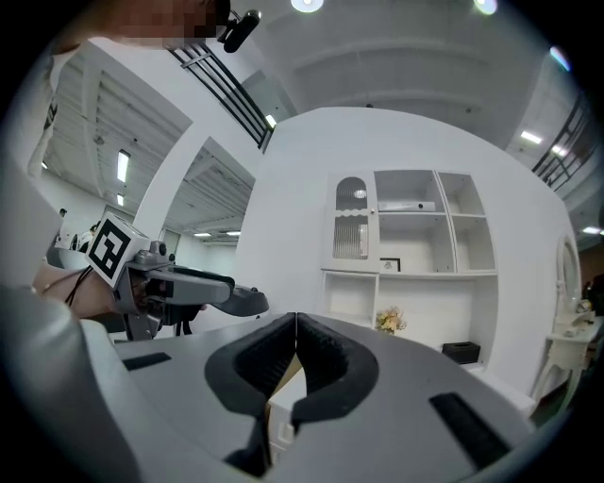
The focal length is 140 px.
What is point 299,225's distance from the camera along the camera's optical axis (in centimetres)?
118.8

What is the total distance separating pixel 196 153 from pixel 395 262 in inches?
70.43

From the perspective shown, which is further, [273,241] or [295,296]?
[273,241]

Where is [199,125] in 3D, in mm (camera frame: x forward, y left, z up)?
(935, 940, 1076)

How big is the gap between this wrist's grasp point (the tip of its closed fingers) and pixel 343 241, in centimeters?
67.5

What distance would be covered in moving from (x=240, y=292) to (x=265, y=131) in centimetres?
252.1

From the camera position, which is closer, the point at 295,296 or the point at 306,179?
the point at 295,296

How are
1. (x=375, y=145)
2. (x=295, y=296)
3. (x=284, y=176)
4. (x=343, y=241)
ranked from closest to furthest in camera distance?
(x=343, y=241) < (x=295, y=296) < (x=375, y=145) < (x=284, y=176)

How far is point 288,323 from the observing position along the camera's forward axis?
9.8 cm

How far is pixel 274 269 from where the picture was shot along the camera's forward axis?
1.16 metres

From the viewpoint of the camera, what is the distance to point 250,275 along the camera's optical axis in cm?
124.8

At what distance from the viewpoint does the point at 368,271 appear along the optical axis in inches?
25.16

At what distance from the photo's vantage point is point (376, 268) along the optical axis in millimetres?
630

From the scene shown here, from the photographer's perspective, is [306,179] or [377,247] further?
[306,179]

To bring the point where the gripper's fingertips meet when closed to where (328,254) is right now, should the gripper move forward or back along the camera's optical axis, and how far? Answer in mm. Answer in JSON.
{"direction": "forward", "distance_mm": 641}

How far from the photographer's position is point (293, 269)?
1.08 m

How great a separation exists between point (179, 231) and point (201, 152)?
196.29 inches

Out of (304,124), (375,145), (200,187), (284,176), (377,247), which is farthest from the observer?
(200,187)

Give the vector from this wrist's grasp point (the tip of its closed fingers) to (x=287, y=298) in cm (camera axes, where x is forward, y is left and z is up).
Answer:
(92.1, 9.5, -37.5)

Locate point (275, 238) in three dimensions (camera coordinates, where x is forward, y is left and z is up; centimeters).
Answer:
(126.0, 23.1, 3.1)

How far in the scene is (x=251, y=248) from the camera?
1.35m

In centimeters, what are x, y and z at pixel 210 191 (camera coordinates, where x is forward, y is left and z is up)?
(232.6, 168.0, 94.9)

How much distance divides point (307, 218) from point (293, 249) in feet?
0.93

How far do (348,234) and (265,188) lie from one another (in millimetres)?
1198

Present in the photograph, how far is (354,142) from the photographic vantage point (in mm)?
1249

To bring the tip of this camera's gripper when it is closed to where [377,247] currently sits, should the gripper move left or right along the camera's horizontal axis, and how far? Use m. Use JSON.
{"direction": "right", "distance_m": 0.388}

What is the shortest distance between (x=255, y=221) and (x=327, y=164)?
93.3 centimetres
